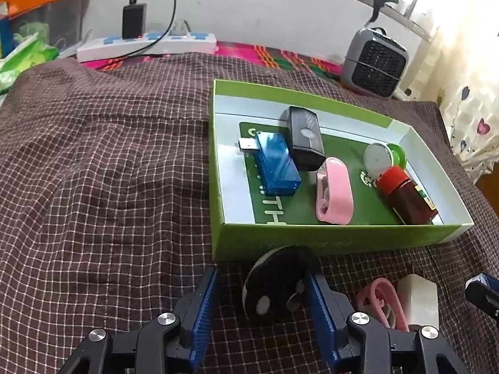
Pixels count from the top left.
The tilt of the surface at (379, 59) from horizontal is 85°.
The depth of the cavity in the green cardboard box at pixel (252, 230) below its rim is 36 millimetres.
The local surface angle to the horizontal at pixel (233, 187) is 2°.
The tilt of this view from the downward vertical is 43°.
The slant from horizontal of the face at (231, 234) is 90°.
